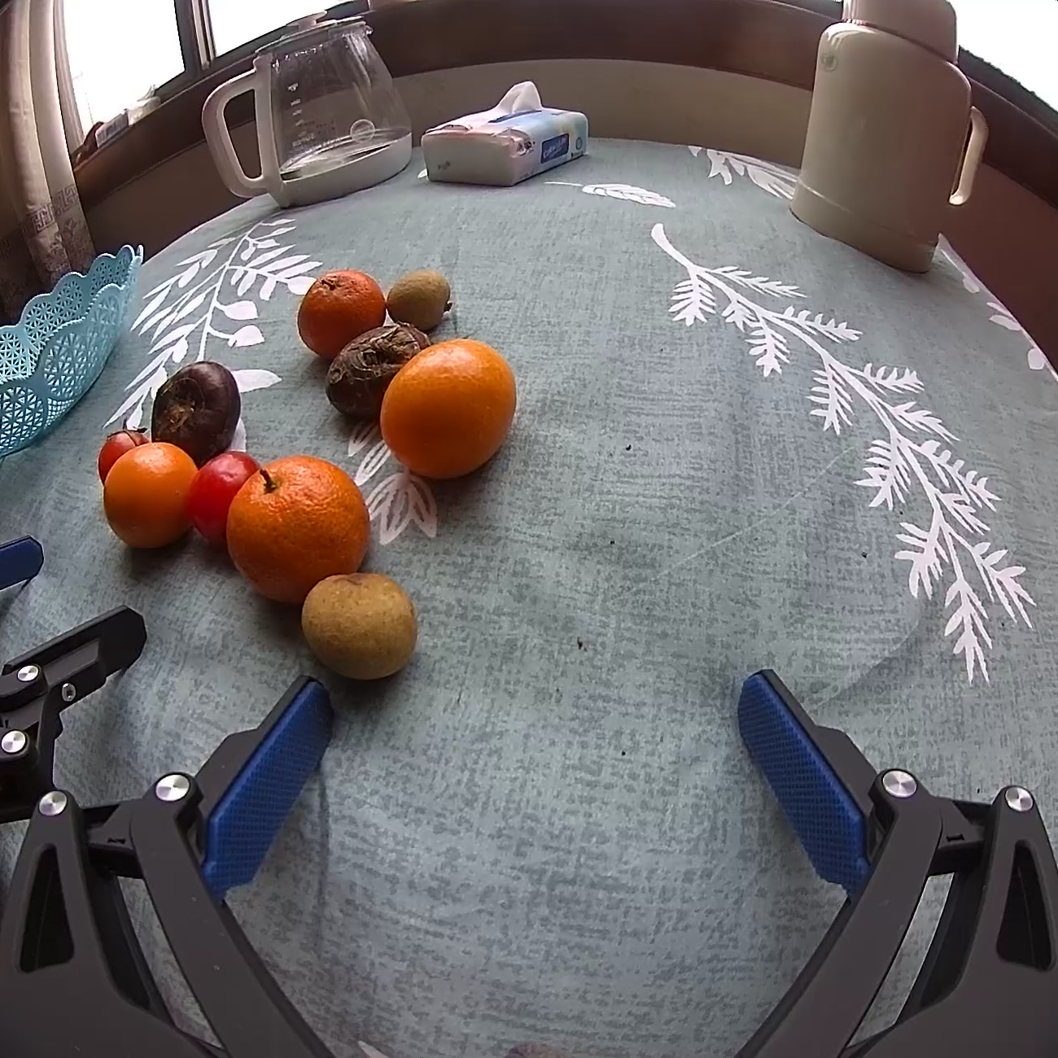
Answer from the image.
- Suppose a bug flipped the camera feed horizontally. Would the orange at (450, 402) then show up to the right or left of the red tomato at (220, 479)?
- left
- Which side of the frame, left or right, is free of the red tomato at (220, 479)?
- right
